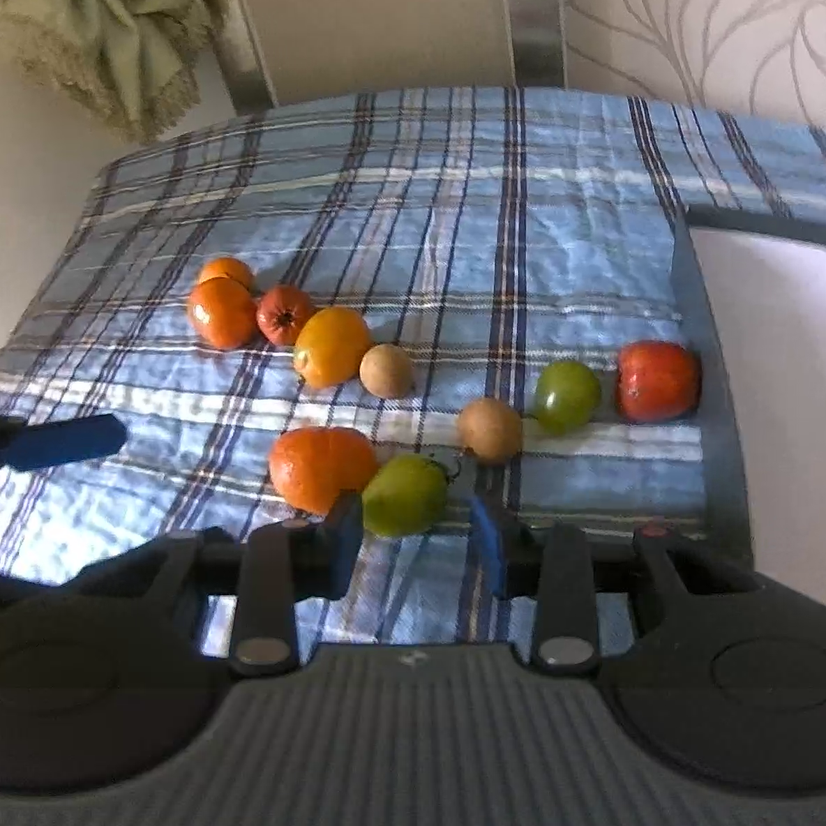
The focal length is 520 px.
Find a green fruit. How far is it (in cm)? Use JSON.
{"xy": [568, 391], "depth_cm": 19.0}
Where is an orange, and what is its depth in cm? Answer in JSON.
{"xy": [331, 347], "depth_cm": 22.4}
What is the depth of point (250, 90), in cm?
53.0
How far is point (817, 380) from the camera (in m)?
0.186
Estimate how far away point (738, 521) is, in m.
0.123
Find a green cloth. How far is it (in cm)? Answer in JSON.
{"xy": [114, 29], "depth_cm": 38.0}
